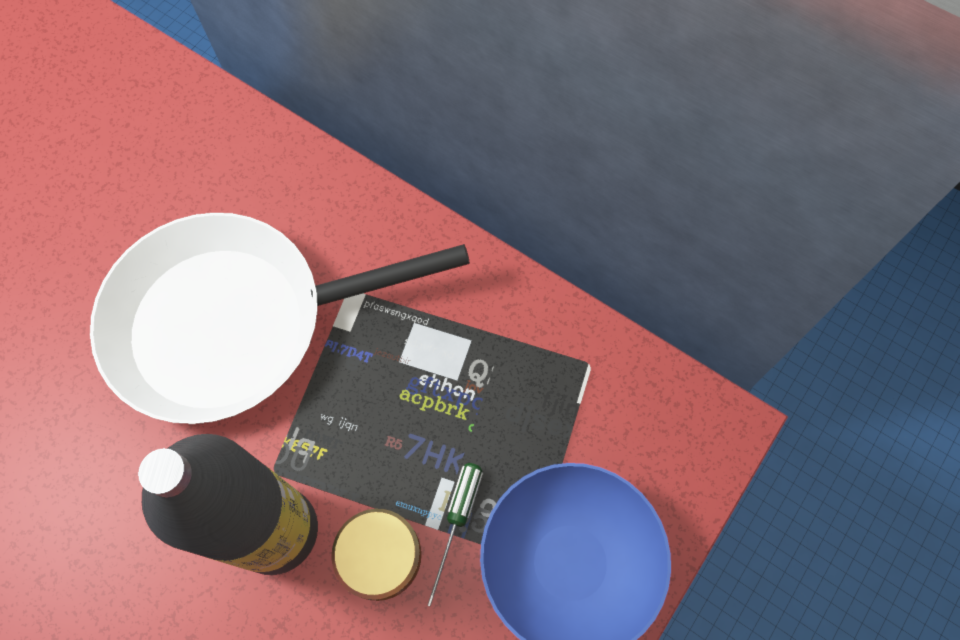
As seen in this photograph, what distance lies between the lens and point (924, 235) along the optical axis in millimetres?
1955

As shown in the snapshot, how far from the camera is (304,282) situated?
914mm

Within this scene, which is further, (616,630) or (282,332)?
(282,332)

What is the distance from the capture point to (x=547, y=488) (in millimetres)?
829

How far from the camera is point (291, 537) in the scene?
0.753m

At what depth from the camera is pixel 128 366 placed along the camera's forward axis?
899mm

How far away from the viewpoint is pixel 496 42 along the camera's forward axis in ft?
3.695

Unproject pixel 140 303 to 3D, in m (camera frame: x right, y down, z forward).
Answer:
(-0.380, -0.018, 0.937)

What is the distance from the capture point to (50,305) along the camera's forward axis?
0.942 m

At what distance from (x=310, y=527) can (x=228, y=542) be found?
7.60 inches

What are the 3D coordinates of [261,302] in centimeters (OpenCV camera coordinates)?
(-24.4, -2.0, 93.5)

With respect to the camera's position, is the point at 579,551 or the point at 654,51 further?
the point at 654,51

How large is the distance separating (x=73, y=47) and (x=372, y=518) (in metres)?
0.730

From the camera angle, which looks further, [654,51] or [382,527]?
[654,51]

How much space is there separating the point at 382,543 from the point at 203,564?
187 millimetres

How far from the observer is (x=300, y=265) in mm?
914

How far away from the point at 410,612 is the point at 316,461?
180 millimetres
